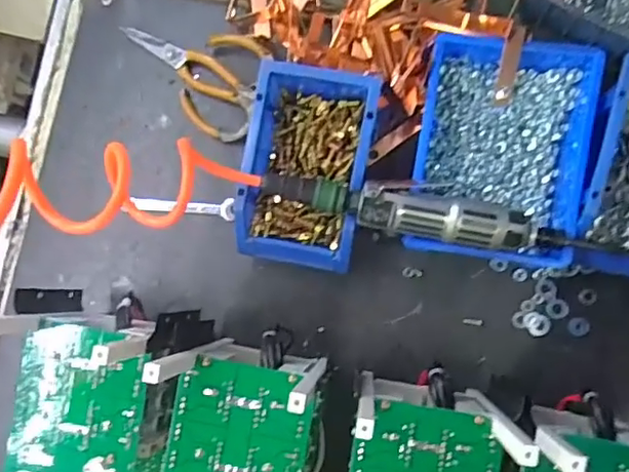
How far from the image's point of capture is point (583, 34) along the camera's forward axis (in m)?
0.547

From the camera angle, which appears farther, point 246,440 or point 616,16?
point 616,16

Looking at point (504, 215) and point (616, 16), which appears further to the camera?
point (616, 16)

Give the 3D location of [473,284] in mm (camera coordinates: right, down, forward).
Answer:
(158, 49, 570)

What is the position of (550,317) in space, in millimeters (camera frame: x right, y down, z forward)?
(228, 79, 554)

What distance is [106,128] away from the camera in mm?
624

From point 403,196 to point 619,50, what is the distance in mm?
241

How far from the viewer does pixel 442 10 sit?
579 millimetres

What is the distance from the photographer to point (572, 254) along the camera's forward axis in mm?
506

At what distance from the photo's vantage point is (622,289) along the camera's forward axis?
0.542m

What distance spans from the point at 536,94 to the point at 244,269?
1.080ft

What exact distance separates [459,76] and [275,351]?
1.016ft

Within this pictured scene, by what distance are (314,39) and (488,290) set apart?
0.996ft

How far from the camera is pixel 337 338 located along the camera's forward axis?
0.581 m

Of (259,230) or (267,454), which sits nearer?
(267,454)

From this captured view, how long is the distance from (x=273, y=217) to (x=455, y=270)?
18.8 cm

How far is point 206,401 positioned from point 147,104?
1.096 feet

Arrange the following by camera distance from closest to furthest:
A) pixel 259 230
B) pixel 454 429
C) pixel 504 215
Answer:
pixel 454 429 < pixel 504 215 < pixel 259 230

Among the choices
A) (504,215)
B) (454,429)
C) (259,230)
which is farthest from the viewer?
(259,230)

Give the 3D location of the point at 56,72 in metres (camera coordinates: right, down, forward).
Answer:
(-0.287, -0.181, 0.644)

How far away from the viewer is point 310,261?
0.557 metres

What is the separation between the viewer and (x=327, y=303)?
0.582 m

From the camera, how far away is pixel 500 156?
568 mm
